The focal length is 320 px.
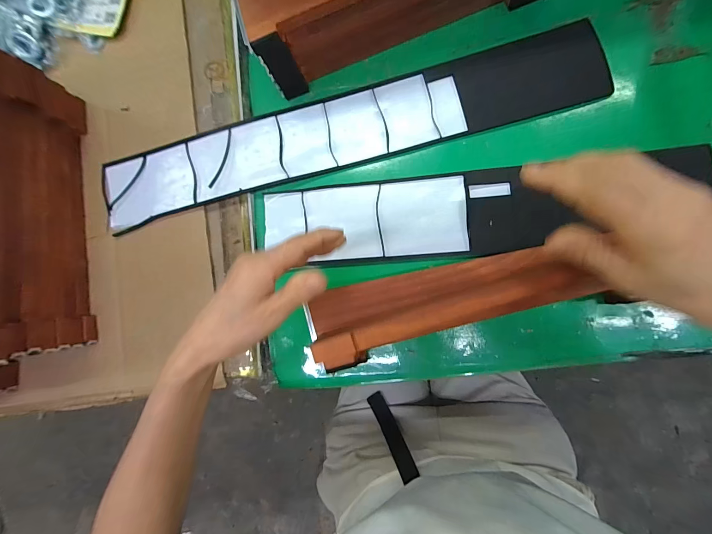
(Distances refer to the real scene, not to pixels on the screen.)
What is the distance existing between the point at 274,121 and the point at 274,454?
1.068 m

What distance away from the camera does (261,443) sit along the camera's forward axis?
1.082 meters

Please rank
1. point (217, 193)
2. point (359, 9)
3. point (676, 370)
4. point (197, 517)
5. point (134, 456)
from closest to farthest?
point (134, 456) < point (359, 9) < point (217, 193) < point (676, 370) < point (197, 517)

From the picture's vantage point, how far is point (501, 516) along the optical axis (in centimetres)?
21.8

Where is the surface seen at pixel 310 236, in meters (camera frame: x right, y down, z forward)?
(-0.033, -0.023, 0.235)

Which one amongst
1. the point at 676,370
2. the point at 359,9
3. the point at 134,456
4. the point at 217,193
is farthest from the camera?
the point at 676,370

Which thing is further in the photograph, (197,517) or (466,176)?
(197,517)

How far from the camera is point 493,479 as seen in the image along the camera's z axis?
0.949ft

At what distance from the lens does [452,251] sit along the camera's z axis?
14.53 inches

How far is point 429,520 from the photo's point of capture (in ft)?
0.749

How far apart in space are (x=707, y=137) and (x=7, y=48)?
90.8cm

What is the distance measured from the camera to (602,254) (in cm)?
18.5

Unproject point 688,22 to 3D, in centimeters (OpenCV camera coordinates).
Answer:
(36.9, -27.2, 35.0)

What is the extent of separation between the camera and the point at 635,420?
2.960ft

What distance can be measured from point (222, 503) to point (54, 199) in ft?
3.671

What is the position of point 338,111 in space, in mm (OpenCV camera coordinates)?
(-23, -199, 407)

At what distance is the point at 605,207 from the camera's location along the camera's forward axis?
170mm

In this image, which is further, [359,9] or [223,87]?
[223,87]

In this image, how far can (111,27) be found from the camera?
18.17 inches

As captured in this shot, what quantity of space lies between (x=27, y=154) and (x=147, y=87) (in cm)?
17.2

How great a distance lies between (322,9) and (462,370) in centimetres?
42.2

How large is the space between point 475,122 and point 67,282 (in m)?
0.552

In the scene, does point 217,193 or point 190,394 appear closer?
point 190,394
